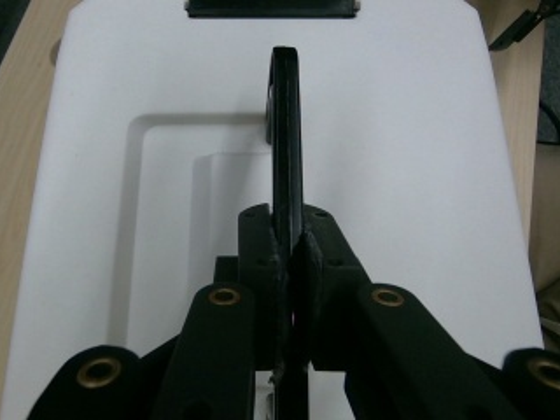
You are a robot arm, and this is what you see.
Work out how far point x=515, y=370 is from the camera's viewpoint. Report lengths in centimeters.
6.0
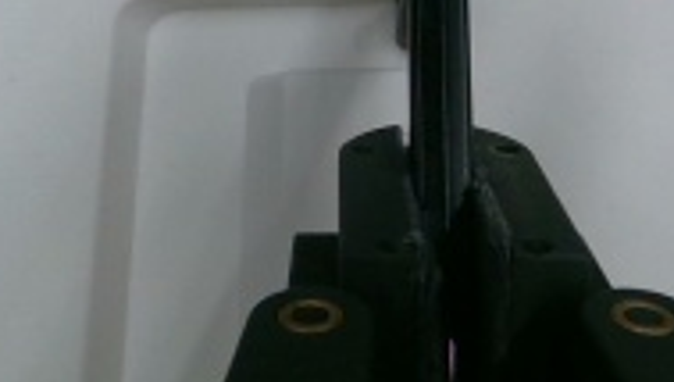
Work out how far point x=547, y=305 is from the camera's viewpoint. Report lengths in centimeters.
7.3
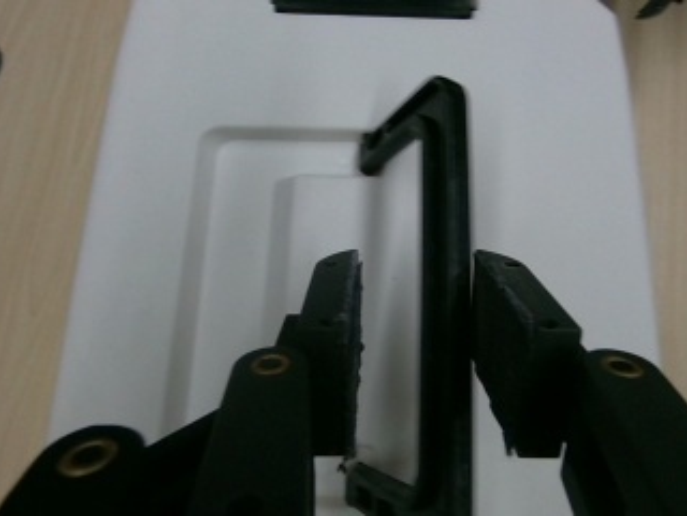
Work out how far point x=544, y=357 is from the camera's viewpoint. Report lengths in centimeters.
7.3
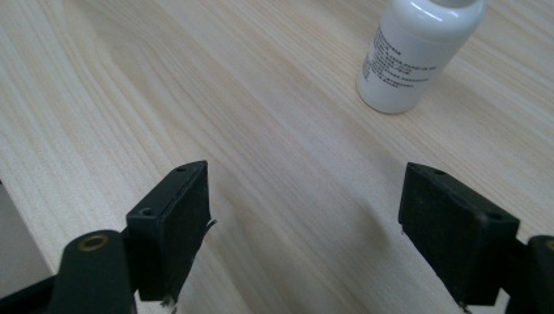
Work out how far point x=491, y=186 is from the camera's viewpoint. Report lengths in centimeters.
12.1
